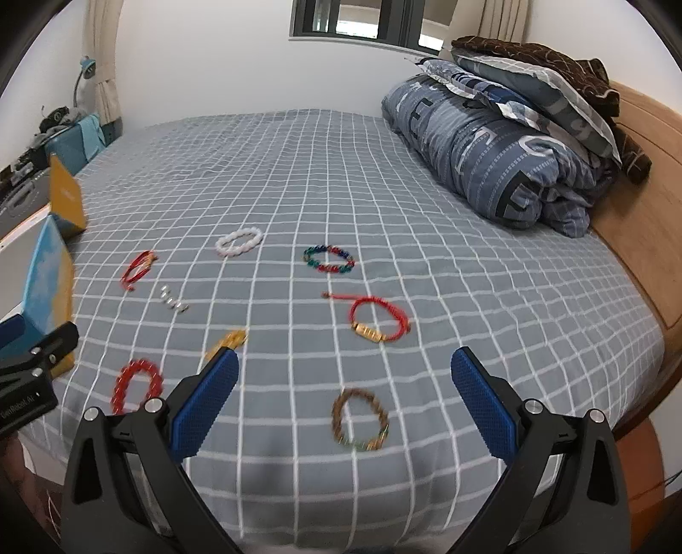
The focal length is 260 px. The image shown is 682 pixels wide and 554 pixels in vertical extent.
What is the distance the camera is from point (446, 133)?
0.594 meters

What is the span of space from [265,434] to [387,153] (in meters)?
0.884

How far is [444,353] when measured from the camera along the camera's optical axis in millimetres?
275

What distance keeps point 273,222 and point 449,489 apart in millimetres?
455

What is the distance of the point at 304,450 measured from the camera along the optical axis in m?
0.186

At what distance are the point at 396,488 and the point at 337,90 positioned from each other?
1.313 m

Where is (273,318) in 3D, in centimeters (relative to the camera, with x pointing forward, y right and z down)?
(29.1, -8.5, 4.7)

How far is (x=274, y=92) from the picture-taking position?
3.100 feet

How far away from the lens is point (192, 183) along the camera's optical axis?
55.7cm

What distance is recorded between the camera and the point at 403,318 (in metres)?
0.306

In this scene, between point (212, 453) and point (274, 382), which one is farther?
point (274, 382)

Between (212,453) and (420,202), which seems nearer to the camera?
(212,453)

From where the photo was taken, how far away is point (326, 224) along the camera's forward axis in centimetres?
44.8

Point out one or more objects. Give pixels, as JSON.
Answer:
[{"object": "brown bead bracelet", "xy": [360, 420]}]

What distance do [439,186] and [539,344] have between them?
545 mm

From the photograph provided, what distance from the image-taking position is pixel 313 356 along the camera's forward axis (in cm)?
26.3

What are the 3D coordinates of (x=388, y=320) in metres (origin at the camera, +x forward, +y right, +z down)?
(0.307, 0.049, 0.051)

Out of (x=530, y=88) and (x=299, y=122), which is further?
(x=299, y=122)
